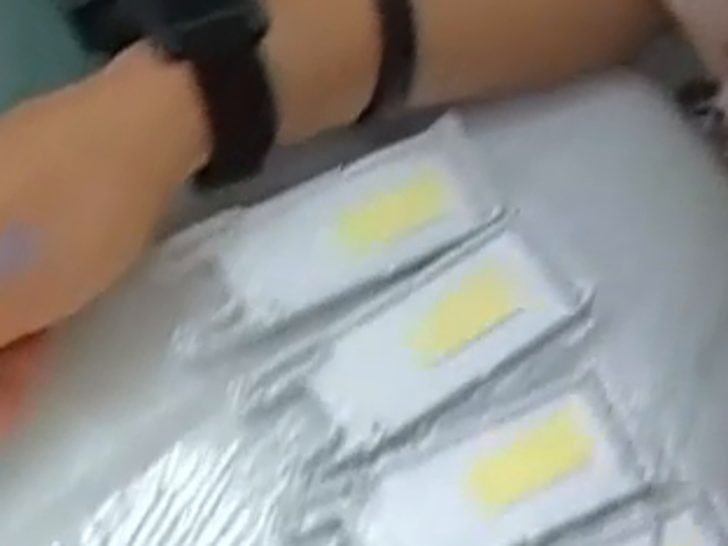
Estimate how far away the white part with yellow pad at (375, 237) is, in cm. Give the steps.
Endpoints: (228, 287), (482, 167)
True size ≈ 8.7 cm
Size in pixels = √((482 - 228)² + (287 - 167)²) = 281 px
Focal length ≈ 1470 px
Distance from the camera = focal length · true size / size in pixels = 1470 · 8.7 / 281 = 45.5 cm
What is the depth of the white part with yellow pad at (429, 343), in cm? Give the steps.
Endpoints: (327, 432), (568, 283)
True size ≈ 8.5 cm
Size in pixels = √((568 - 327)² + (432 - 283)²) = 283 px
Distance from the camera = focal length · true size / size in pixels = 1470 · 8.5 / 283 = 44.2 cm
